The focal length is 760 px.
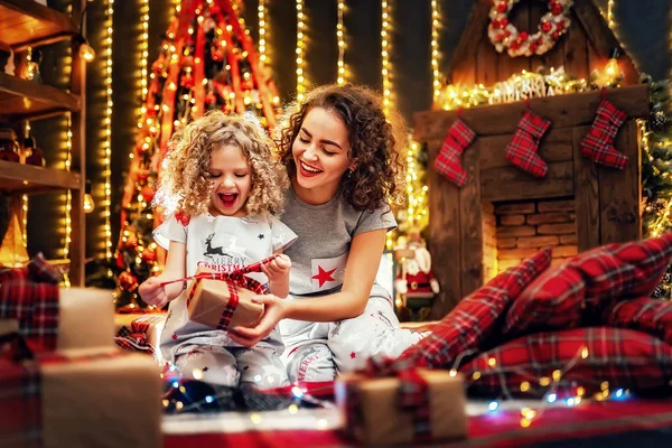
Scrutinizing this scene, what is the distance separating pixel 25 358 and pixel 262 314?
23.5 inches

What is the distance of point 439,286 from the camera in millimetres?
4742

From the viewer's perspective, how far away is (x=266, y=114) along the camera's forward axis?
491cm

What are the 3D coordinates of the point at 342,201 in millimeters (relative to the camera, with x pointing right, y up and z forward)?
(19, 70, 2320)

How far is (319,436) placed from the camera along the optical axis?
114 cm

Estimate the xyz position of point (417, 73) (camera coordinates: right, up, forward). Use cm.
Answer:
(56, 104, 525)

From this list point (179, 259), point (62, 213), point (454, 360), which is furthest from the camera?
point (62, 213)

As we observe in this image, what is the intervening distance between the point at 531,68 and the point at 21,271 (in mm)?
4165

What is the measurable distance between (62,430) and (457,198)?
3.99 metres

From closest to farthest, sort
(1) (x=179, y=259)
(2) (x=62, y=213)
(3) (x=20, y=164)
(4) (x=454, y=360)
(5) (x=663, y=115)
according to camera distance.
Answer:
1. (4) (x=454, y=360)
2. (1) (x=179, y=259)
3. (3) (x=20, y=164)
4. (5) (x=663, y=115)
5. (2) (x=62, y=213)

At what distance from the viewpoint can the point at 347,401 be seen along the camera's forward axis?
1.12 m

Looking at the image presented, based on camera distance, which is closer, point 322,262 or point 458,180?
point 322,262

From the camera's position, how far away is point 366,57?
533 cm

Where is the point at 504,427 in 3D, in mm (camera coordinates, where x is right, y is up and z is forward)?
(265, -319, 1189)

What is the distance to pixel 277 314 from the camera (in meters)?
1.75

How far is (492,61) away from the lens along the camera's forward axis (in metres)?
4.97

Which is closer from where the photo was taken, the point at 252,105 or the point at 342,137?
the point at 342,137

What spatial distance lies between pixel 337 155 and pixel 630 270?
0.92 m

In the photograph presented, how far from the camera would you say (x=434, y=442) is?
109 centimetres

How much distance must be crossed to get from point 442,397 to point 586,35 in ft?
13.6

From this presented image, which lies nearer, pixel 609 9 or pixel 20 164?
pixel 20 164

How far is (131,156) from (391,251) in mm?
1919

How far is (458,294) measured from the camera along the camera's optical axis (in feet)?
15.4
